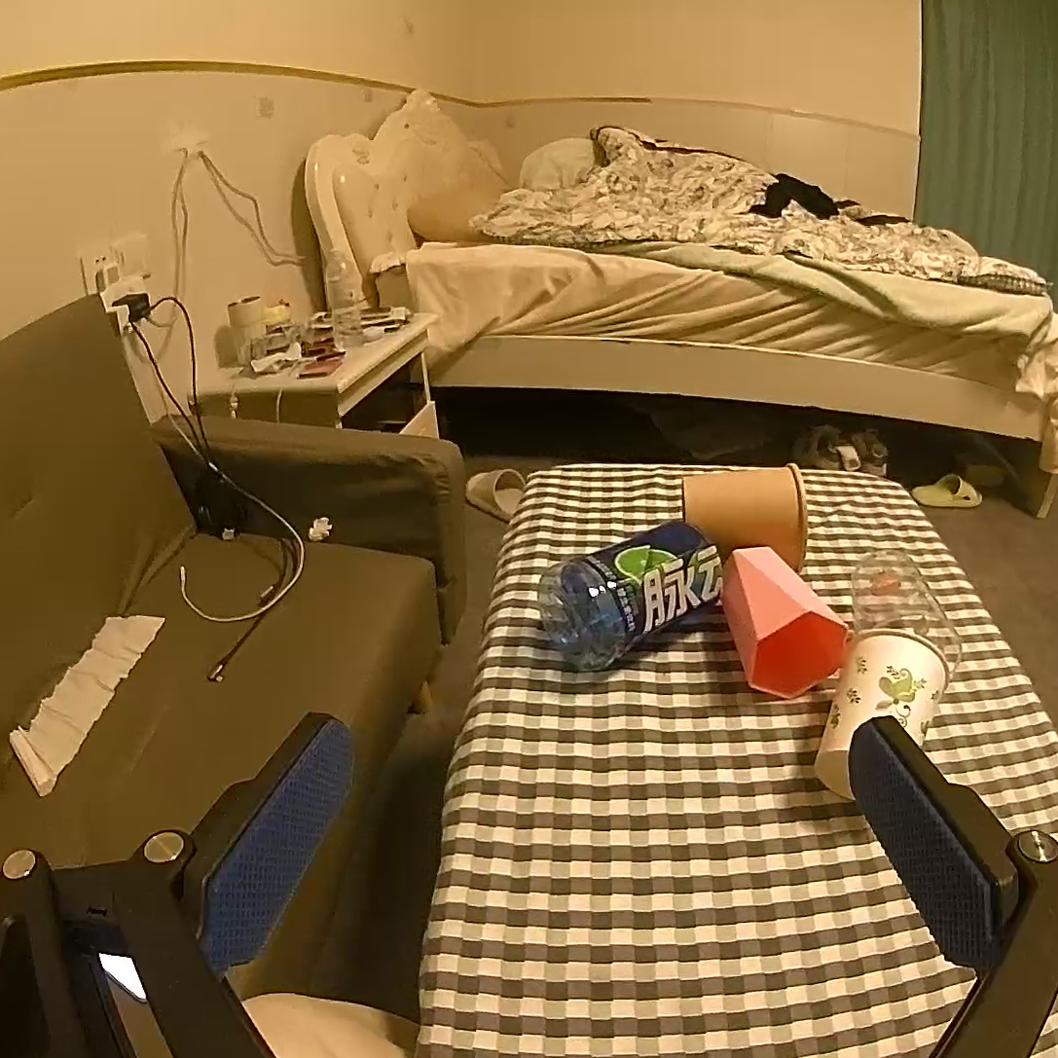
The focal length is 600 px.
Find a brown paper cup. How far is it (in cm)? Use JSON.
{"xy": [740, 508], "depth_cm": 42.2}
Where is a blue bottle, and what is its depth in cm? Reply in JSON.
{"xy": [637, 587], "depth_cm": 36.2}
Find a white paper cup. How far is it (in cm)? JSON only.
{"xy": [892, 674], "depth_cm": 29.7}
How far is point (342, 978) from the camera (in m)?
0.574
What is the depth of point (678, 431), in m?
1.774
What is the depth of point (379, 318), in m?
1.200
